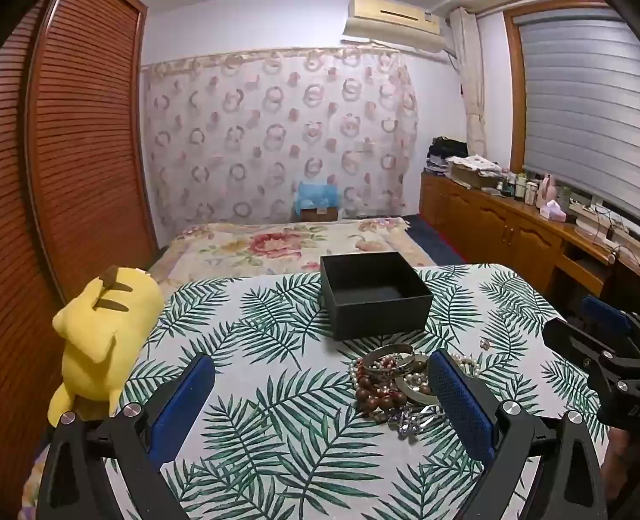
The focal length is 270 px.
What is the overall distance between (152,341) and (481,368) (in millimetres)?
443

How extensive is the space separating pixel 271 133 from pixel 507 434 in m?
2.23

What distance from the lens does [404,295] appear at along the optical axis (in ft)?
1.30

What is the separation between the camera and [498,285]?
1.403ft

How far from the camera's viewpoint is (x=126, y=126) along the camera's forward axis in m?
0.87

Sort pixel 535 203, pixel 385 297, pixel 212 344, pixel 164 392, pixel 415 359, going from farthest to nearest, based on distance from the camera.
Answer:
pixel 535 203
pixel 385 297
pixel 212 344
pixel 415 359
pixel 164 392

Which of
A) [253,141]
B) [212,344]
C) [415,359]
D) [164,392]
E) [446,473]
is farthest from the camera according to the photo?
[253,141]

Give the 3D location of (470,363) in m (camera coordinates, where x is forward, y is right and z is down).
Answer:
(0.271, 0.187, 0.125)

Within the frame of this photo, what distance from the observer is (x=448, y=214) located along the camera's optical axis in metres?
1.94

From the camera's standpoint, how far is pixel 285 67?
1724mm

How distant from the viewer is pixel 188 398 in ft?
0.26

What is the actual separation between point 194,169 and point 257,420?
2.18 m

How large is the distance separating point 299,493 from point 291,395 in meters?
0.11

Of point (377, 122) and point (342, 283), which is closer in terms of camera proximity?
point (342, 283)

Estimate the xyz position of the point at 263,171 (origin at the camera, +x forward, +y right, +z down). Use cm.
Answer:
(207.0, -46.0, -73.0)

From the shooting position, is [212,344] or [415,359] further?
[212,344]

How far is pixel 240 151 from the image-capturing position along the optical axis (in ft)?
6.44

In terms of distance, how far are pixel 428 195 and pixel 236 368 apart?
2325mm

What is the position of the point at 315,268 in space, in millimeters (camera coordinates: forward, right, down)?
(1077, -20, 33)

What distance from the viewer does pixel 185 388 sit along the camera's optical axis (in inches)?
3.06

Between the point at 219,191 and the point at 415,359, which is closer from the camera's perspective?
the point at 415,359

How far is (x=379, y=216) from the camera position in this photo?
2325 millimetres

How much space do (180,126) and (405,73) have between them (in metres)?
1.96
